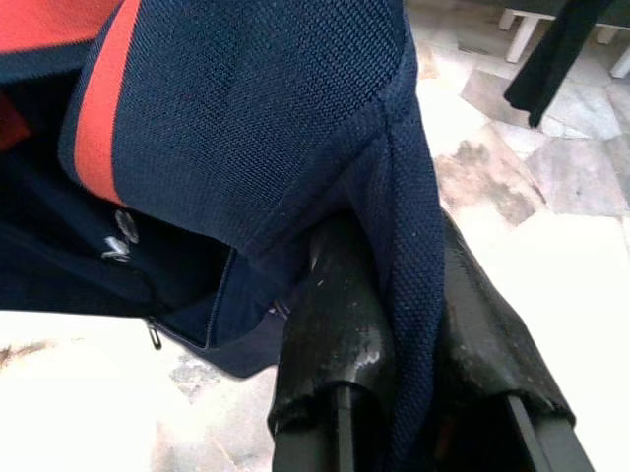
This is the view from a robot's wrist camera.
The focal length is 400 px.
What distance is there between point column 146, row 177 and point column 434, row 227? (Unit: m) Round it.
0.07 meters
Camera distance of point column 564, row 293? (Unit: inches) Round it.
37 inches
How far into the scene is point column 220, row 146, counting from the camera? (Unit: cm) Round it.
8 centimeters
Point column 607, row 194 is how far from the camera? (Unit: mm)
1102 millimeters
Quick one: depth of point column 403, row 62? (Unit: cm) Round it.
6 centimeters
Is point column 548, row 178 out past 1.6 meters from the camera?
nope
